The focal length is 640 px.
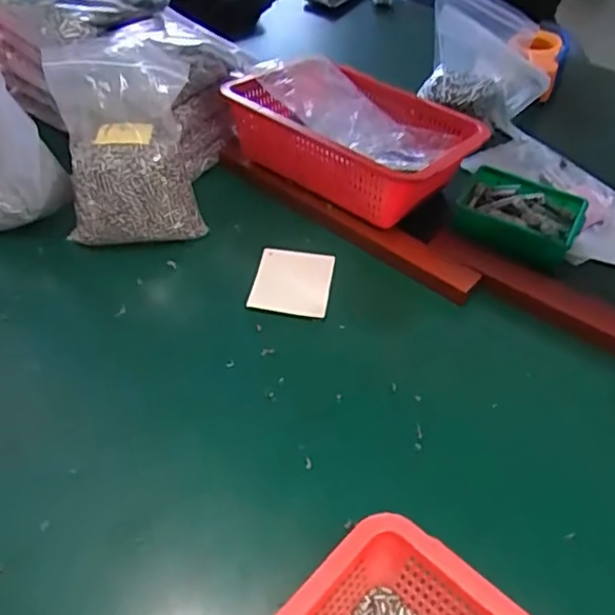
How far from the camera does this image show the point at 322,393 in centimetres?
68.1

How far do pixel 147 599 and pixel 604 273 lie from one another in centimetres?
62.6

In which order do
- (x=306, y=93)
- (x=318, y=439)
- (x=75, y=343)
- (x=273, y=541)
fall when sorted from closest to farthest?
(x=273, y=541) → (x=318, y=439) → (x=75, y=343) → (x=306, y=93)

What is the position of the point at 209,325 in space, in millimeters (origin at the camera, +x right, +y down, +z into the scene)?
(-115, 22, 744)

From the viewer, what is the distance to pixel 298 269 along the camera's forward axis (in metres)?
0.78

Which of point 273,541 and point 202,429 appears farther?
point 202,429

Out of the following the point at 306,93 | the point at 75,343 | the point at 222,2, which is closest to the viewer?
the point at 75,343

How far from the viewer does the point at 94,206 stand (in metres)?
0.76

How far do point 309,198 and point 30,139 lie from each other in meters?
0.37

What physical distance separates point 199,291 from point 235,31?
677 mm

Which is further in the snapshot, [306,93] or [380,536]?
[306,93]

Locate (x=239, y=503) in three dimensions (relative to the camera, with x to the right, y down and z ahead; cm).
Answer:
(-6.6, 19.0, 61.7)

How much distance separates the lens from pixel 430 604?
0.50m

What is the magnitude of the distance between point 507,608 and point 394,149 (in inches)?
22.49

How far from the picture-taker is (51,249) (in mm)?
825

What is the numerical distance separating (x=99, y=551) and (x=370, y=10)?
1.07 m

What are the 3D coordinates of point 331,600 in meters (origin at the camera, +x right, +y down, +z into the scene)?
(0.018, 0.218, 0.473)

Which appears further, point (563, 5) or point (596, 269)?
point (563, 5)

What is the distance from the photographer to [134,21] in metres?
0.85

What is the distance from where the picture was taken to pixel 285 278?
767 mm

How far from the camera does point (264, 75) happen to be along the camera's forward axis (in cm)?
85.7

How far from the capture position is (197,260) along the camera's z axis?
81.8 cm

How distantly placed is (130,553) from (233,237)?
1.363 feet
